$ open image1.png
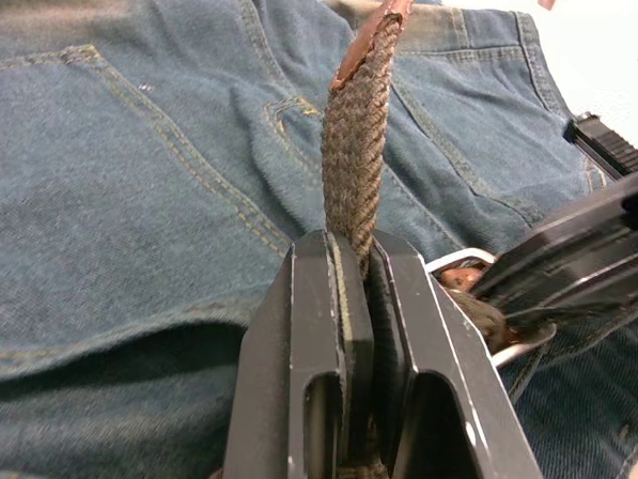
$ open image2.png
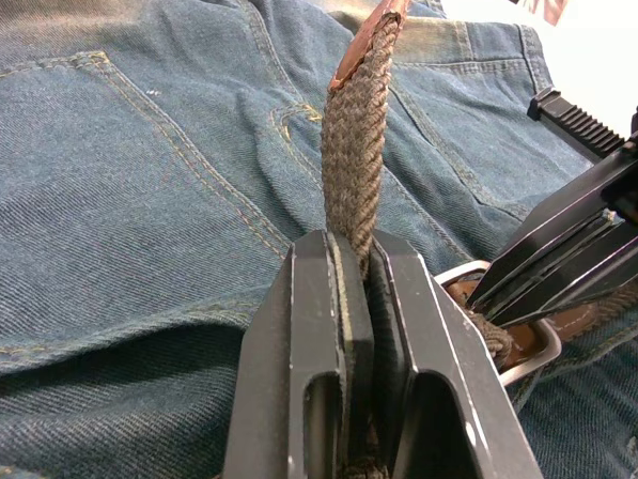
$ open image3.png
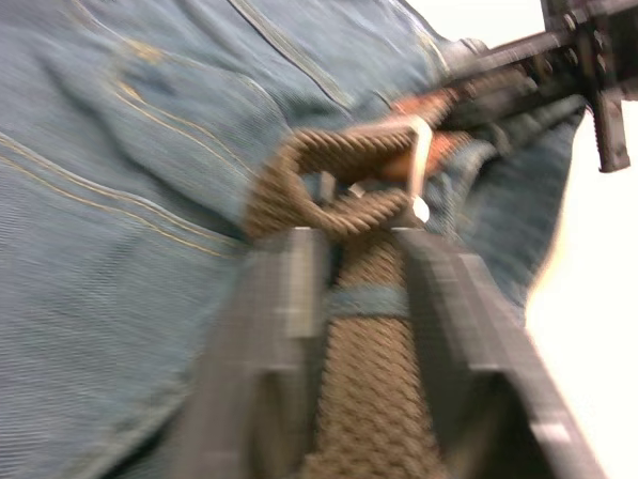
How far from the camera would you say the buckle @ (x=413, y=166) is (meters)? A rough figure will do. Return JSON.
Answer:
{"result_m": 0.14}
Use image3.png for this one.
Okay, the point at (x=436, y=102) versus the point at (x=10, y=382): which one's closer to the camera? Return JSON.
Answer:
{"result": "point at (x=10, y=382)"}
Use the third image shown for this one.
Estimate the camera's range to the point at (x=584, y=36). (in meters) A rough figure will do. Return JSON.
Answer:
{"result_m": 0.19}
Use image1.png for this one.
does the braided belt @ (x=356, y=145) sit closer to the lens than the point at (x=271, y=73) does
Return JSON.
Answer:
{"result": true}
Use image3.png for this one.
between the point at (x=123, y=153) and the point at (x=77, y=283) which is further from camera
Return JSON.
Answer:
{"result": "point at (x=123, y=153)"}
